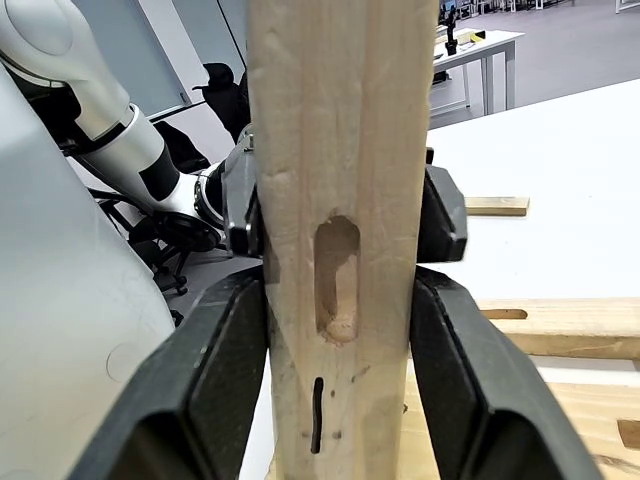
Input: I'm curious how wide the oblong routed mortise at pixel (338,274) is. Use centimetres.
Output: ~1.1 cm
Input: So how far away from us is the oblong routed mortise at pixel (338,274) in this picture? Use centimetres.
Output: ~8.0 cm
